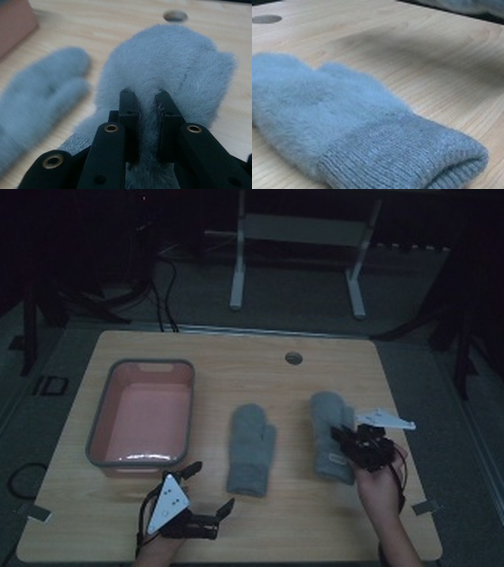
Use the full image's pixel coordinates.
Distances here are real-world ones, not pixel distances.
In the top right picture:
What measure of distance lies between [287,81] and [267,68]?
40 mm

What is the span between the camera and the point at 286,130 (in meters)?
0.208

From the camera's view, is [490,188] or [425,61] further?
[425,61]

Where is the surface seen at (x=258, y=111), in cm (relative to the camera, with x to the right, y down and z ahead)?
(-8.6, 1.2, 22.8)

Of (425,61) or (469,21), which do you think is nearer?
(425,61)

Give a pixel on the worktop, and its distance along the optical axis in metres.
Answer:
(500, 76), 0.344 metres

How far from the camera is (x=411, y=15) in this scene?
0.542 m

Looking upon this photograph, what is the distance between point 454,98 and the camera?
11.69 inches

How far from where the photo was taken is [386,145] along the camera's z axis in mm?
180

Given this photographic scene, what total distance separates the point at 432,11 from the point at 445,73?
260mm

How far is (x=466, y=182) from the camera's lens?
0.188m

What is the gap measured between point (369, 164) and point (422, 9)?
458 millimetres

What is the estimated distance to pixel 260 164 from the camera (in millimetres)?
210

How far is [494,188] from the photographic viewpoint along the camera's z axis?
200 mm

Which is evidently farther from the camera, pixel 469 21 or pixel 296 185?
pixel 469 21

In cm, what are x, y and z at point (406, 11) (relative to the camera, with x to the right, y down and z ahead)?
(4.9, -14.8, 56.7)

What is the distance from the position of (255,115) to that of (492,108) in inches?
7.74

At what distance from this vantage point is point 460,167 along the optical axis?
0.185m
